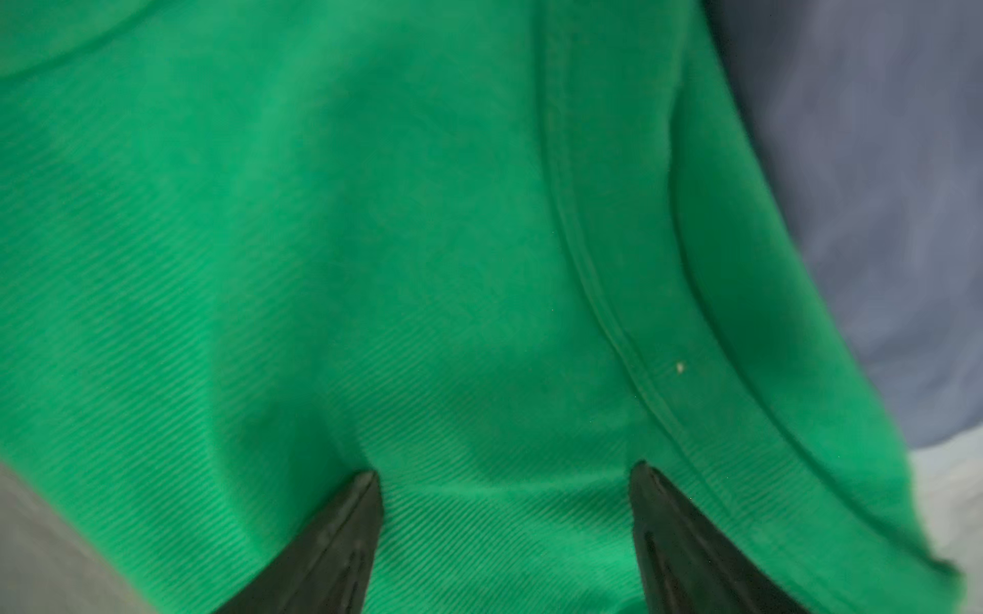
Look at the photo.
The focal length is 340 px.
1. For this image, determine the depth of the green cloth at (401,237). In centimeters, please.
7.9cm
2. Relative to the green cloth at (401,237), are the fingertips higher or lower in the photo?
lower
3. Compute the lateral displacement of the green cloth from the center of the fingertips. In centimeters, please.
2.1cm left
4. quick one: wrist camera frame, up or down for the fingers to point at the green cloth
up
